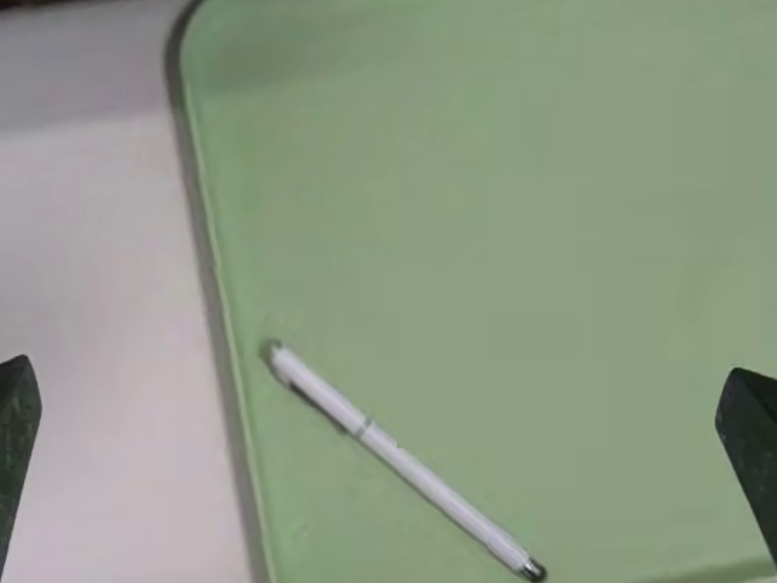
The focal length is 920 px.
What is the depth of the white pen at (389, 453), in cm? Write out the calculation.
Physical size ≈ 14.1 cm
Edges: (268, 351), (542, 581)
Size in pixels = √((542 − 268)² + (581 − 351)²) = 358 px
Distance from the camera = focal length × physical size / size in pixels = 920 × 14.1 / 358 = 36.2 cm
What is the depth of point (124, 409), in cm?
35.9
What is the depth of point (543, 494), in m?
0.365
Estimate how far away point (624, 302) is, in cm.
37.0
